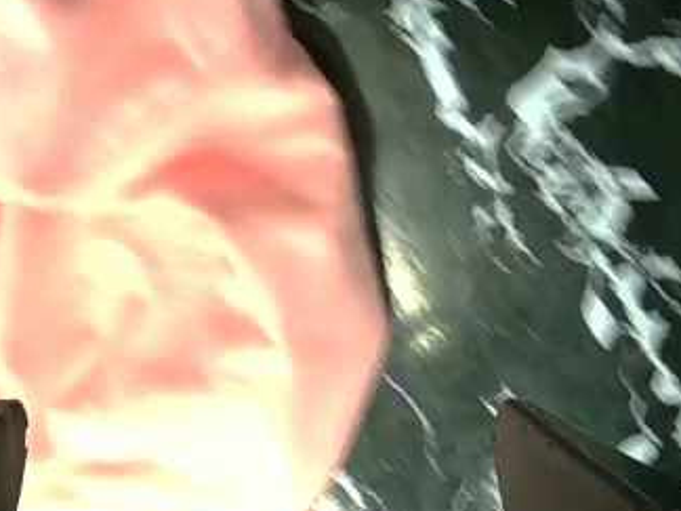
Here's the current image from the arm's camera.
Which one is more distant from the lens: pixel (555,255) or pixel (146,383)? pixel (146,383)
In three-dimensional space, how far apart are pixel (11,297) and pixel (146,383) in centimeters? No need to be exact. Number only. 5
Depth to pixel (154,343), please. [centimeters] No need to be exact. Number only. 27
